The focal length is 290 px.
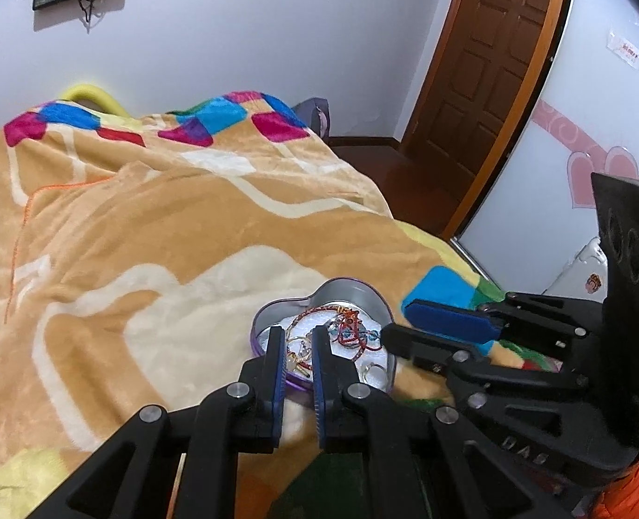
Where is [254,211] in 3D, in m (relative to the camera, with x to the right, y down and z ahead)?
(-0.063, -0.047, 0.270)

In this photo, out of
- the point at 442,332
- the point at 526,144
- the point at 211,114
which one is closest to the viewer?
the point at 442,332

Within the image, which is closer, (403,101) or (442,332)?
(442,332)

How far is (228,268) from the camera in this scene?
22.8 centimetres

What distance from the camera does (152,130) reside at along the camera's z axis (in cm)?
52.4

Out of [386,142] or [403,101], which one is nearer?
[403,101]

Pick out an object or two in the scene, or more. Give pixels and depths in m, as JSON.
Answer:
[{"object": "wooden door", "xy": [501, 57], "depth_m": 1.130}]

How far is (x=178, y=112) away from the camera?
0.60 metres

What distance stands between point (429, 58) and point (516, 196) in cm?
130.9

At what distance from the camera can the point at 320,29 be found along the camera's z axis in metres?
1.14

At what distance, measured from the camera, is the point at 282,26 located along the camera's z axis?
3.412 ft

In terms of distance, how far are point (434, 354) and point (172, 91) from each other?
1.41 m

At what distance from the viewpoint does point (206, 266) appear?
22.2 centimetres

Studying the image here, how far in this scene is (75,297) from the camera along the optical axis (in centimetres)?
16.5

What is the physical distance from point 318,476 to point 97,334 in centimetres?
17.7

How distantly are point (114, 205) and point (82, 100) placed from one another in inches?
44.54

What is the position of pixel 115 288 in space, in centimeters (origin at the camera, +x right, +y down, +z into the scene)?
(-16.1, 2.3, 18.3)

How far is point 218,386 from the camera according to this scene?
166 mm
